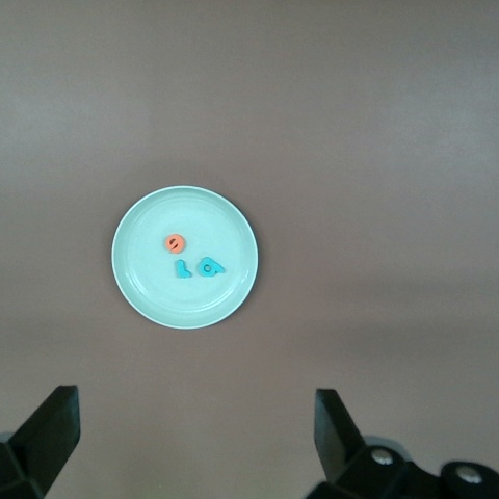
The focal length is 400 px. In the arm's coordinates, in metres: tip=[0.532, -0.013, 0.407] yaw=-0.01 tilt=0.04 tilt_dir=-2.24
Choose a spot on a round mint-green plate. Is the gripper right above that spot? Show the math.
Round mint-green plate: pixel (156, 285)
Where the gripper would land: (223, 251)
Gap right in the picture ≈ -0.097 m
Gap up in the picture ≈ -0.048 m
Picture right, in the arm's axes = (cos(yaw), sin(yaw)) = (cos(-0.01), sin(-0.01)) = (1.000, -0.010)
Picture up, in the arm's axes = (-sin(yaw), cos(yaw)) = (0.010, 1.000)
Move = gap right × picture right + gap up × picture up = -0.097 × (1.000, -0.010) + (-0.048) × (0.010, 1.000) = (-0.097, -0.047) m
Target = tip + move = (0.532, -0.013) + (-0.097, -0.047) = (0.435, -0.060) m
Distance to move = √((-0.097)² + (-0.047)²) = 0.108 m
Lined up (within 0.02 m)? 0.108 ≥ 0.02, so no
